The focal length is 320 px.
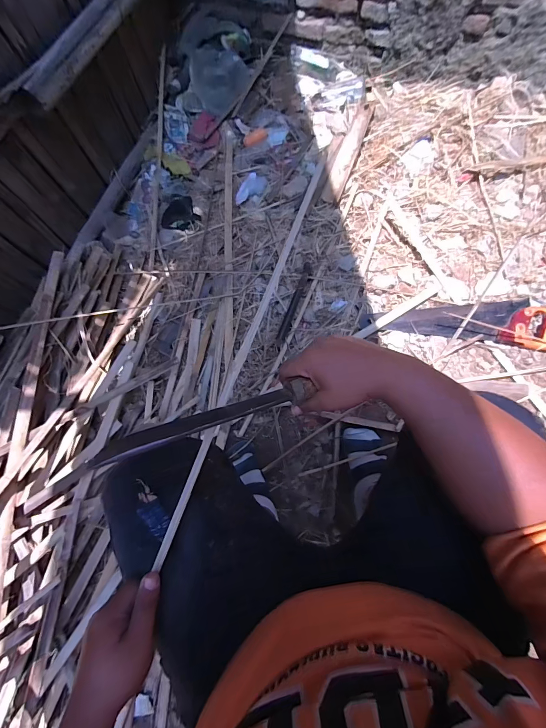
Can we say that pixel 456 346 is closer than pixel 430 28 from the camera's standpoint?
Yes

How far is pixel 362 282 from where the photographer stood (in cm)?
89.8

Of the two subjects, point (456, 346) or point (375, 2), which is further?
point (375, 2)

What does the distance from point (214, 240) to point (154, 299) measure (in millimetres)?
243

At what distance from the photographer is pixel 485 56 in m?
1.029

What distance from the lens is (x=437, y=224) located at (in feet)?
3.034

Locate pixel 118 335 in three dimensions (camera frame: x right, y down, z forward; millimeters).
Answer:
(-389, -69, 842)

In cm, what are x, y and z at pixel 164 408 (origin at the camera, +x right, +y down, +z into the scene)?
(-27.1, 11.6, 82.2)

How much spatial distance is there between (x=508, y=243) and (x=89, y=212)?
1180 mm

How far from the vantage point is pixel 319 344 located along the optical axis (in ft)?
1.231

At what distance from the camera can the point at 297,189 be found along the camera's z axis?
1.017 metres

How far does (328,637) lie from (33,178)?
1.083 m

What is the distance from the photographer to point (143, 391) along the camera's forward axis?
839mm

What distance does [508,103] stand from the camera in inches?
40.39

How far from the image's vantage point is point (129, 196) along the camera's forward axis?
3.463 feet

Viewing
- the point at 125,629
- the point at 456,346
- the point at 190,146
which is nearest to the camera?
the point at 125,629

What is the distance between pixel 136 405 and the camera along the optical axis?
831 mm

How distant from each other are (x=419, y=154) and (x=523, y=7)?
438 mm

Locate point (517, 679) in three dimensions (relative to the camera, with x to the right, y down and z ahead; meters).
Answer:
(0.172, 0.221, 0.207)

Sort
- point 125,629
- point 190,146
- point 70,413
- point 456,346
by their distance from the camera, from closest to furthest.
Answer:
1. point 125,629
2. point 70,413
3. point 456,346
4. point 190,146

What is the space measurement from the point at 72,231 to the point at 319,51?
99.9cm

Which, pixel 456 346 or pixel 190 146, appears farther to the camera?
pixel 190 146

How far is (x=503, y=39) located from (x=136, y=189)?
1.193 metres
